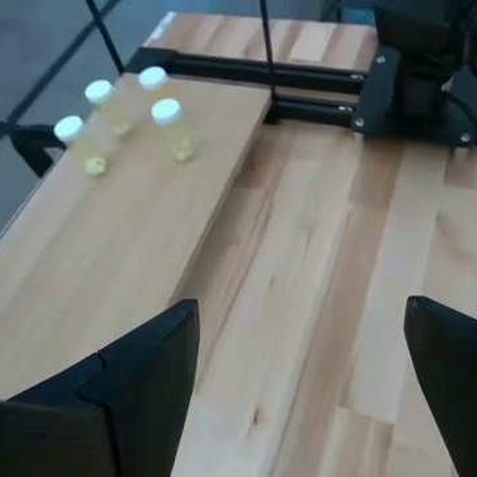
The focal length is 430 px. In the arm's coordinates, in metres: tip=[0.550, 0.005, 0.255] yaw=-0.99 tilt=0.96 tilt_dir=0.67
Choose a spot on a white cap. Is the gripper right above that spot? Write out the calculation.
White cap: at (166, 107)
Going straight down, the gripper lands at: (320, 463)
Gap right in the image ≈ -0.115 m
Gap up in the image ≈ 0.274 m
Image right, in the arm's axes = (cos(yaw), sin(yaw)) = (cos(-0.99), sin(-0.99)) = (0.549, -0.836)
Image up, in the arm's axes = (-sin(yaw), cos(yaw)) = (0.836, 0.549)
Move = gap right * image right + gap up * image up = -0.115 * (0.549, -0.836) + 0.274 * (0.836, 0.549) = (0.166, 0.247) m
Target = tip + move = (0.550, 0.005) + (0.166, 0.247) = (0.716, 0.252) m
Length of the move = sqrt(0.166^2 + 0.247^2) = 0.298 m
Lined up (within 0.02 m)? 0.298 >= 0.02, so no
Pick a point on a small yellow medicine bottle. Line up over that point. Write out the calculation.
Small yellow medicine bottle: at (68, 130)
Going straight down, the gripper lands at: (320, 463)
Gap right in the image ≈ -0.208 m
Gap up in the image ≈ 0.261 m
Image right, in the arm's axes = (cos(yaw), sin(yaw)) = (cos(-0.99), sin(-0.99)) = (0.549, -0.836)
Image up, in the arm's axes = (-sin(yaw), cos(yaw)) = (0.836, 0.549)
Move = gap right * image right + gap up * image up = -0.208 * (0.549, -0.836) + 0.261 * (0.836, 0.549) = (0.104, 0.317) m
Target = tip + move = (0.550, 0.005) + (0.104, 0.317) = (0.654, 0.322) m
Length of the move = sqrt(0.104^2 + 0.317^2) = 0.334 m
Already lined up (within 0.02 m)? 0.334 >= 0.02, so no
